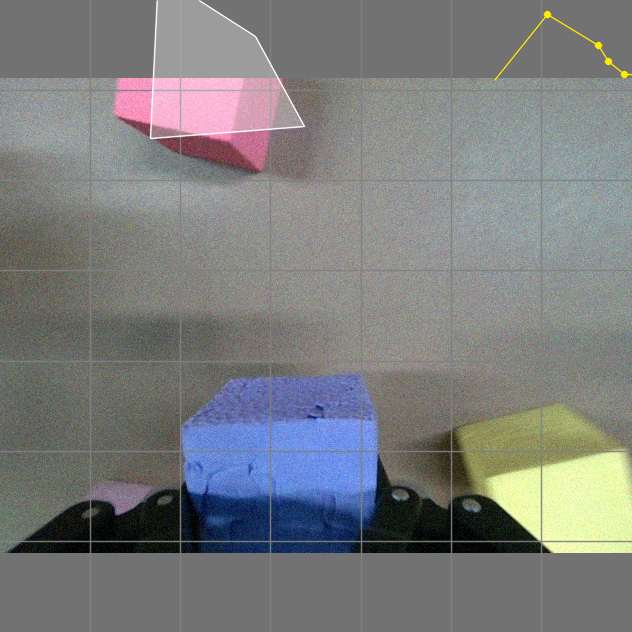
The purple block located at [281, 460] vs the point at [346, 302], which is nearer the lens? The purple block located at [281, 460]
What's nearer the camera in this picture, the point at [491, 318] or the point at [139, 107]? The point at [139, 107]
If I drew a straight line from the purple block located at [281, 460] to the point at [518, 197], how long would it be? ~20.3 centimetres
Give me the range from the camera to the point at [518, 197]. ~22.3 centimetres
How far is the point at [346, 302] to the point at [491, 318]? ~9.0 centimetres
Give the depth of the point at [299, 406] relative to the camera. ~12.7 centimetres
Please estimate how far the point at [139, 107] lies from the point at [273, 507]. ~18.6 centimetres
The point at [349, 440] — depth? ~11.3 centimetres
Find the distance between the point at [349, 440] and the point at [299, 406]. ~2.2 centimetres
